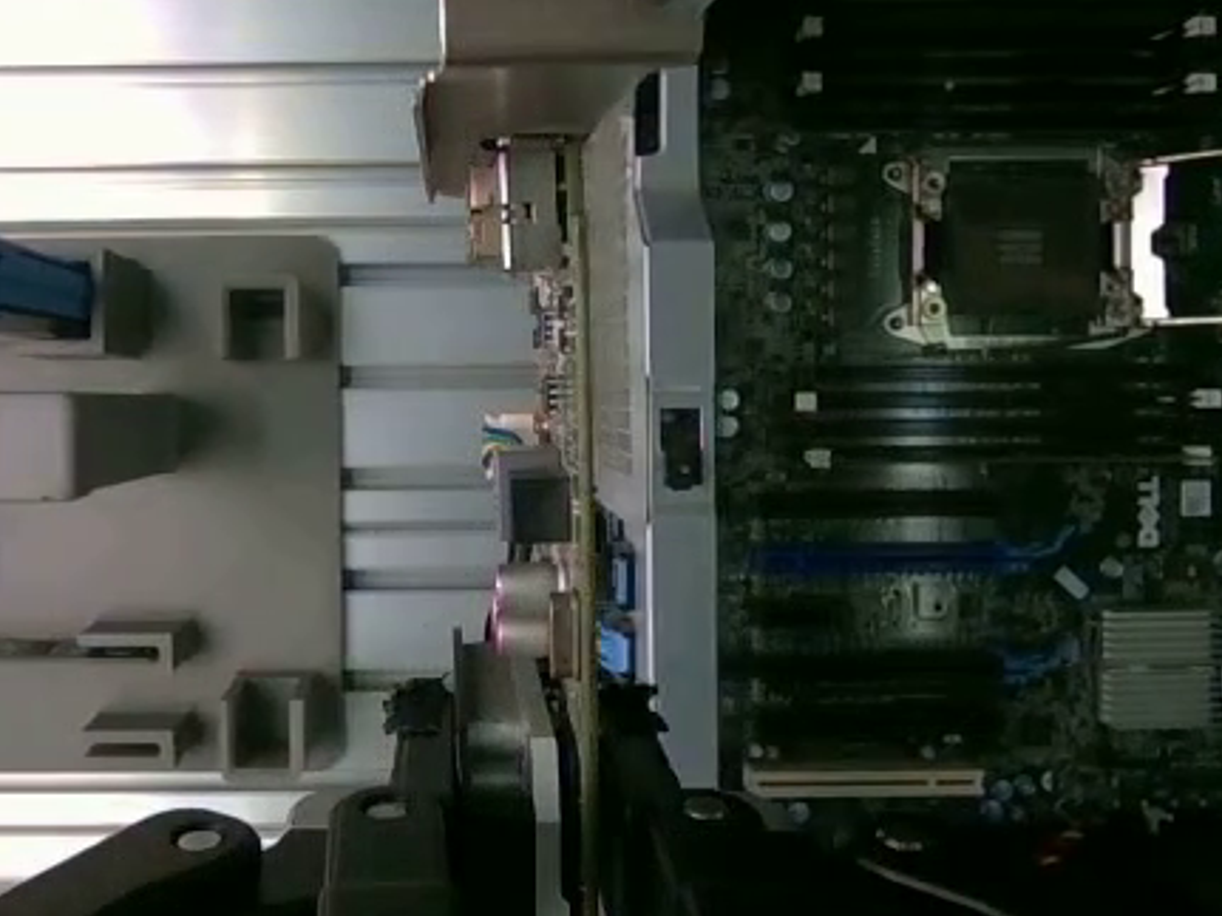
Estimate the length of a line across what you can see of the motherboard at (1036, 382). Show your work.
True size ~ 30.4 cm
Edges: (1036, 7), (1036, 818)
Size in the image = 818 - 7 = 811 px
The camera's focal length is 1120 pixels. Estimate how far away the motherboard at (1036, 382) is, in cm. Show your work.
Distance = focal length * true size / size in the image = 1120 * 30.4 / 811 = 42.0 cm
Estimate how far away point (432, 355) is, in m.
0.435
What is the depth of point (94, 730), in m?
0.413
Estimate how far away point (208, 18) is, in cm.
43.5
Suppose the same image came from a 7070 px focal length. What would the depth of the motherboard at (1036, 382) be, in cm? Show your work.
Distance = focal length * true size / size in the image = 7070 * 30.4 / 811 = 265.0 cm
